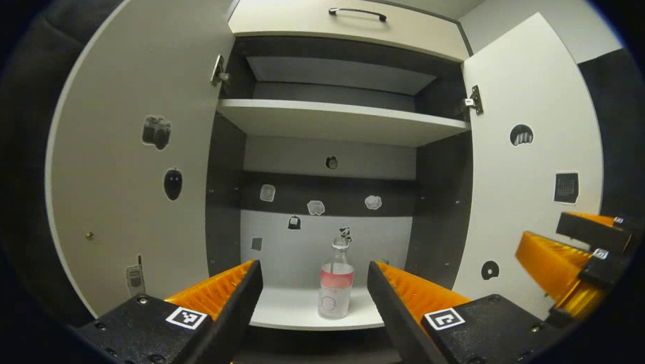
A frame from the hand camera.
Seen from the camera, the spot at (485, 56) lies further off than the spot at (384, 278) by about 15 cm.
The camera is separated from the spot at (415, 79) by 49 cm.
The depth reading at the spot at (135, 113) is 15 cm.
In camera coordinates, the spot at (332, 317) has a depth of 37 cm.
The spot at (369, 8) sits 34 cm from the camera.
